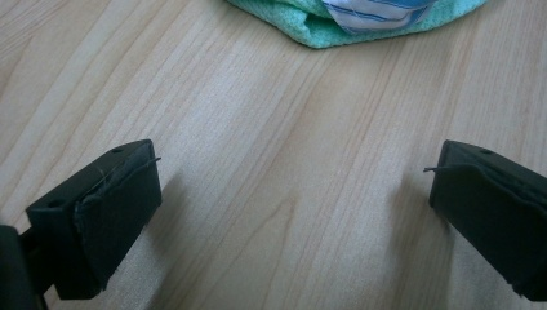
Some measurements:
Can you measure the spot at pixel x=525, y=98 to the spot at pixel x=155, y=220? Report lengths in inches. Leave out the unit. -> 6.0
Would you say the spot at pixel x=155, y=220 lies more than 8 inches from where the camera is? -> no
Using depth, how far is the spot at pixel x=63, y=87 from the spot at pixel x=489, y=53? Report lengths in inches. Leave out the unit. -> 7.2
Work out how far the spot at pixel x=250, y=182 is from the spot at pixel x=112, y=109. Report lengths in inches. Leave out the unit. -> 2.5
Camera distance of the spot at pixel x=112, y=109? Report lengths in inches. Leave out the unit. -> 4.4
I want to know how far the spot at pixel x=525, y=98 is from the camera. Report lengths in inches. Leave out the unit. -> 4.5
